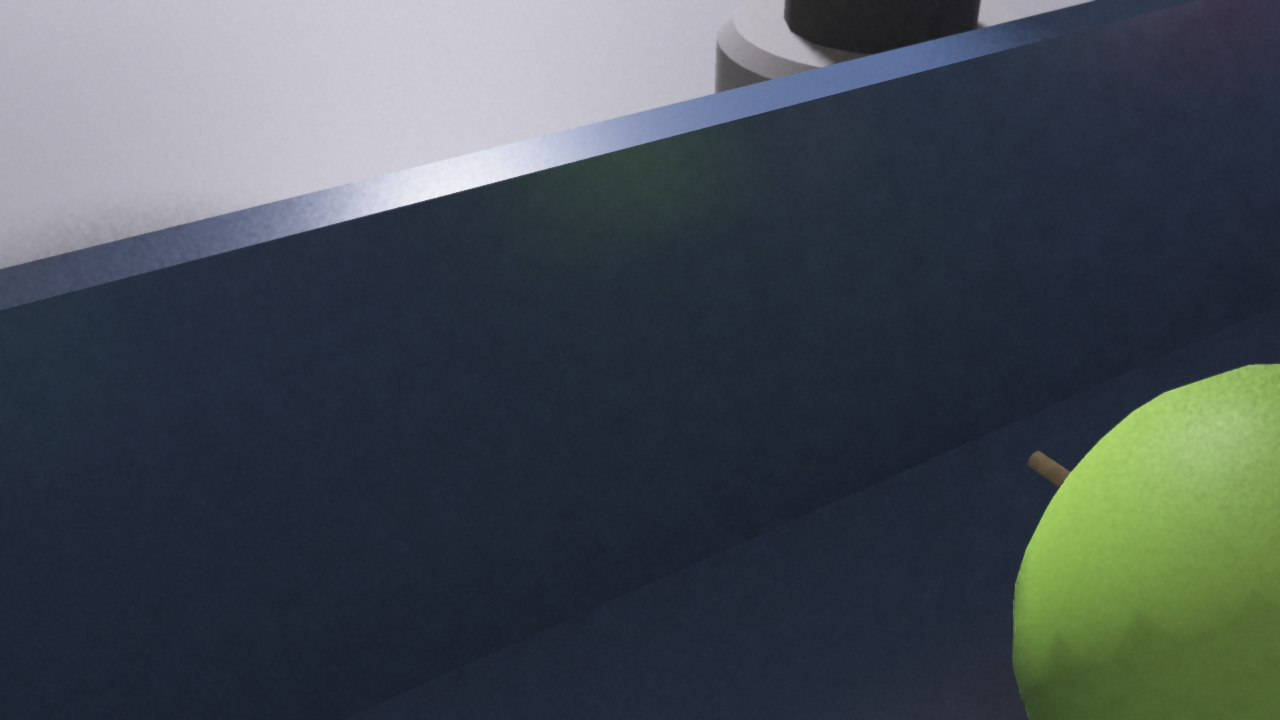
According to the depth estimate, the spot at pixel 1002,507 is 0.209 metres from the camera.
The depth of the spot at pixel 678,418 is 0.181 metres.
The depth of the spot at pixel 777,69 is 0.293 metres.
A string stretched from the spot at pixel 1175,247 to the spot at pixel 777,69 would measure 0.101 metres.
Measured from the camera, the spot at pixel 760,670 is 0.180 metres away.
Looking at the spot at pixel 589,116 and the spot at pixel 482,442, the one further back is the spot at pixel 589,116.
